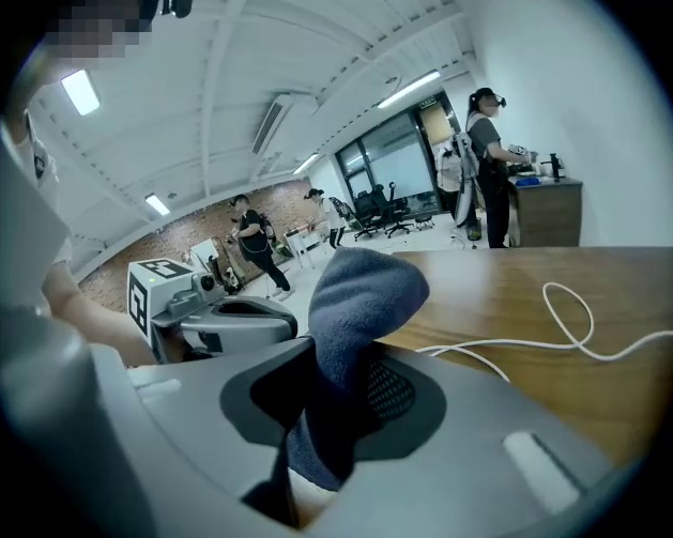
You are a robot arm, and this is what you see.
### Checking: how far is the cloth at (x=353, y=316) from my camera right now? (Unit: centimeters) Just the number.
7.7

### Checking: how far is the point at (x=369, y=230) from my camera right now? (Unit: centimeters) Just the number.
389.2

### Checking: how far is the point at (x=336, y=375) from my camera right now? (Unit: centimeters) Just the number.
7.6

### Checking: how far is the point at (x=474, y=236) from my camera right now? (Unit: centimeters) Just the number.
170.5

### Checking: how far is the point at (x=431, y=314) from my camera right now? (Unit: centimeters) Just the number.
23.9

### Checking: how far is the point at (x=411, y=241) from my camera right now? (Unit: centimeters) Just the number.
249.6

